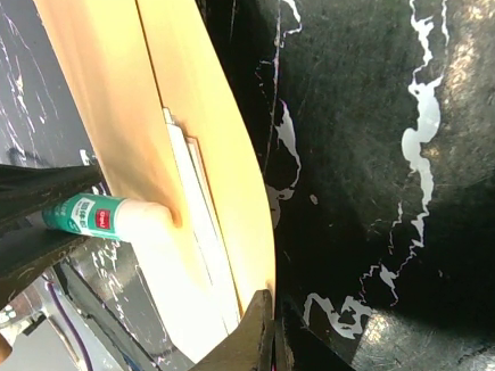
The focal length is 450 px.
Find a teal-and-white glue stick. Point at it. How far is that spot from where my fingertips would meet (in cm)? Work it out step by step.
Where the fingertips would meet: at (273, 301), depth ~ 14.9 cm
Teal-and-white glue stick: at (110, 217), depth ~ 19.1 cm
Forward = object depth - fingertip depth = 19.1 - 14.9 = 4.2 cm
Right of the fingertips ~ -7.0 cm
Down from the fingertips ~ -3.0 cm
Straight-line distance = sqrt(forward**2 + right**2 + down**2) = sqrt(4.2**2 + (-7.0)**2 + (-3.0)**2) = 8.7 cm
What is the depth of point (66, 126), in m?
0.249
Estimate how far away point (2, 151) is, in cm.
43.5
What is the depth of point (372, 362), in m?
0.138
